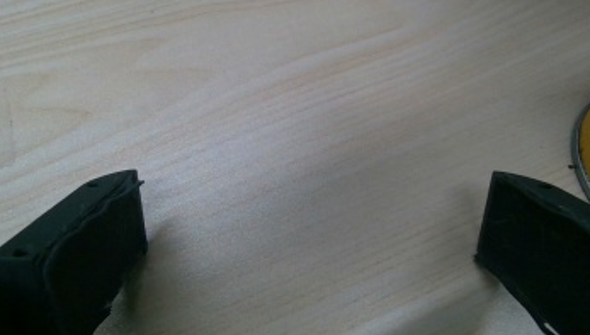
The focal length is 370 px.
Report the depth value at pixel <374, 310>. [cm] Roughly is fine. ~10 cm
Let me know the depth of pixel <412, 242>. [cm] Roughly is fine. ~10 cm
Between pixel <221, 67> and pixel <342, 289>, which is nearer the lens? pixel <342, 289>
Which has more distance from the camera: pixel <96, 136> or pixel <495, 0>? pixel <495, 0>
